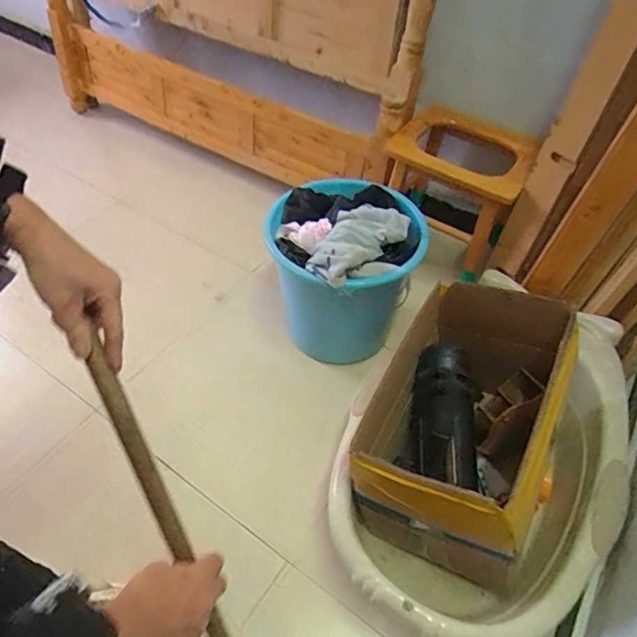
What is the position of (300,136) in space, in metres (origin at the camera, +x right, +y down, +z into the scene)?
(-0.055, -0.566, 1.592)

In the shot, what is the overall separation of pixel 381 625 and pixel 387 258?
2.440 ft

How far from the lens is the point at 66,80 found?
6.612 feet

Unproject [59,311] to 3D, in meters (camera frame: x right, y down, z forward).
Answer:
(-0.227, -0.006, 0.449)

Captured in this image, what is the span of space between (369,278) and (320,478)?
461 mm

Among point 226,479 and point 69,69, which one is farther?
point 69,69

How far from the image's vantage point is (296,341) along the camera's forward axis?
1.391 metres

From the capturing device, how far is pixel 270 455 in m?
1.212

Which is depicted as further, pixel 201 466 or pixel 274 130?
pixel 274 130

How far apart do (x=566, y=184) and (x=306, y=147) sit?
762 mm

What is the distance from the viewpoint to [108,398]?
1.612 feet

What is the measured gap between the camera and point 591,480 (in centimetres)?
105.8

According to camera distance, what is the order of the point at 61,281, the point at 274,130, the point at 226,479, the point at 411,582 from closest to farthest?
the point at 61,281 < the point at 411,582 < the point at 226,479 < the point at 274,130

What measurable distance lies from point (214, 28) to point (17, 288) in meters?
1.026

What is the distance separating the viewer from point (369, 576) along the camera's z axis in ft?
2.795

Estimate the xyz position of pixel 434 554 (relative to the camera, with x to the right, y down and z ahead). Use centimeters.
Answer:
(22.4, 45.6, 98.8)

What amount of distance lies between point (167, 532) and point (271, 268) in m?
1.073

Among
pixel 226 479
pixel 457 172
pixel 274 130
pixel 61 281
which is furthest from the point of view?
pixel 274 130

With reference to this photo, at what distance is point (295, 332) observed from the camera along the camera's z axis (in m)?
1.388

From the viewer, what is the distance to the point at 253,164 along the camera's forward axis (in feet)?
5.781

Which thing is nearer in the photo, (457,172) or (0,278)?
(0,278)

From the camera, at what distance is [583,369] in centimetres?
119.7

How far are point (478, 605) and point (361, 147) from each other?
1.173 m
